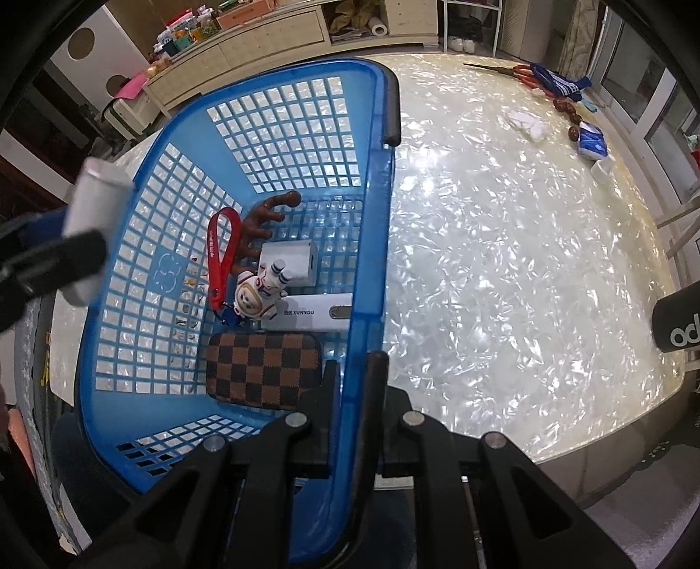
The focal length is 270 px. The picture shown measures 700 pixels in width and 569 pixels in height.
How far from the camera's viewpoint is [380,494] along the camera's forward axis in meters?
0.191

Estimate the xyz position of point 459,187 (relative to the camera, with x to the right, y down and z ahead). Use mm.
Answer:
(112, -117, 248)

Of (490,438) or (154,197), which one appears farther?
(154,197)

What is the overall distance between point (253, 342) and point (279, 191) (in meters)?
0.163

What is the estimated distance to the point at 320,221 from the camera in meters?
0.258

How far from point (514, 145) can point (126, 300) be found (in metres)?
0.430

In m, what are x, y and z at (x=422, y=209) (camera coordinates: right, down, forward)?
(0.069, -0.088, 0.248)

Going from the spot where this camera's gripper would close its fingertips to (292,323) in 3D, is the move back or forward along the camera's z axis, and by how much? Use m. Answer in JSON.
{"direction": "forward", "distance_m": 0.086}

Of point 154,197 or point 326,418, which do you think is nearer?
point 326,418

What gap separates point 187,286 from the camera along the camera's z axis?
204 mm

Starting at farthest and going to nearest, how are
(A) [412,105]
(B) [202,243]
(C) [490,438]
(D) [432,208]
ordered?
(A) [412,105] > (D) [432,208] > (B) [202,243] > (C) [490,438]

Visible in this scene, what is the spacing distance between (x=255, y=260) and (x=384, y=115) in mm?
176

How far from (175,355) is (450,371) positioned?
0.769 ft

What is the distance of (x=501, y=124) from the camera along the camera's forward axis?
0.261 m

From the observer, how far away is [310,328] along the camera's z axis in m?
0.213

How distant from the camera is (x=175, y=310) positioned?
19.1cm

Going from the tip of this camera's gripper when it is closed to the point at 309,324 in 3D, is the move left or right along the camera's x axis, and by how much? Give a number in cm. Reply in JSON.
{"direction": "left", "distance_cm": 3.5}

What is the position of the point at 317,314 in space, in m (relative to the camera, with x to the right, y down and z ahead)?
(-0.028, 0.012, 0.213)

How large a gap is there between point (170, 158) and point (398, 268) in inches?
8.84

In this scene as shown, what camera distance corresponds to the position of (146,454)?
109mm

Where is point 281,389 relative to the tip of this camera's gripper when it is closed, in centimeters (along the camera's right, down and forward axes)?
(-5.8, 3.6, 7.3)

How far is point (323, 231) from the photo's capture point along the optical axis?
25.4 centimetres

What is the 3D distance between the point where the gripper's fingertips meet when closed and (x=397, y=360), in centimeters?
9.8

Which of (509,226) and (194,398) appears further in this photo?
(509,226)

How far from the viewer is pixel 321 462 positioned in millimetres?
63

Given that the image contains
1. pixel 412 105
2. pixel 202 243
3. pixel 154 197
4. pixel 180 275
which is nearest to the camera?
pixel 154 197

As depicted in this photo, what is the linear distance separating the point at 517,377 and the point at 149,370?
12.02 inches
